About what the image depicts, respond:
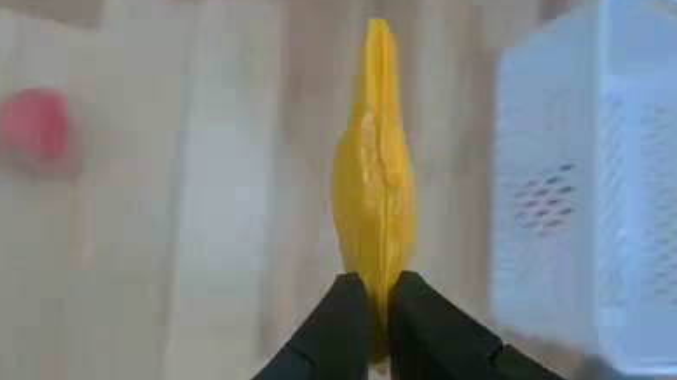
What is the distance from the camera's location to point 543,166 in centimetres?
30.4

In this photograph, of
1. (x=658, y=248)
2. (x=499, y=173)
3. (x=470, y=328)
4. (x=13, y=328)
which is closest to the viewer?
(x=470, y=328)

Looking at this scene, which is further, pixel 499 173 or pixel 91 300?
pixel 499 173

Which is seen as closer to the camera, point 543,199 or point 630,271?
point 543,199

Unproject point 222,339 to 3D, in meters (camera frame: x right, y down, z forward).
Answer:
(-0.056, 0.071, 0.268)

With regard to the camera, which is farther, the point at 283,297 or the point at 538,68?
the point at 538,68

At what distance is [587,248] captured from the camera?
10.62 inches

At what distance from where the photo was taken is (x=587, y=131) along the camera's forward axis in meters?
0.28

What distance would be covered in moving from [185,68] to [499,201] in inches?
7.59

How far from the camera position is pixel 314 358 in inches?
2.76

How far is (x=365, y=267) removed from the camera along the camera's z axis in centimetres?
10.4

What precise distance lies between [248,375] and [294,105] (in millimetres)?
137

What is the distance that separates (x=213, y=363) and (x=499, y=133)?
209 millimetres

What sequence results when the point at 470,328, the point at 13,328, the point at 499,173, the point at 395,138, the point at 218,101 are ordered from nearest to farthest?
1. the point at 470,328
2. the point at 395,138
3. the point at 13,328
4. the point at 218,101
5. the point at 499,173

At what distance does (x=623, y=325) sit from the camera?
38.2cm

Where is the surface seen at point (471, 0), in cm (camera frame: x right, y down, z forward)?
(8.2, -11.7, 35.3)

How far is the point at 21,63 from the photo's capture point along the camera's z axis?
238 mm

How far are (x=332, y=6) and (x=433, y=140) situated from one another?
0.10 metres

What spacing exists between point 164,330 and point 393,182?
185mm

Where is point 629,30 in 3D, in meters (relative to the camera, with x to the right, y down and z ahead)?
(0.170, -0.093, 0.336)

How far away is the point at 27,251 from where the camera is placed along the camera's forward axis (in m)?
0.23

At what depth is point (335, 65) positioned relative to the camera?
0.31m

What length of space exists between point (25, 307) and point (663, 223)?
388mm
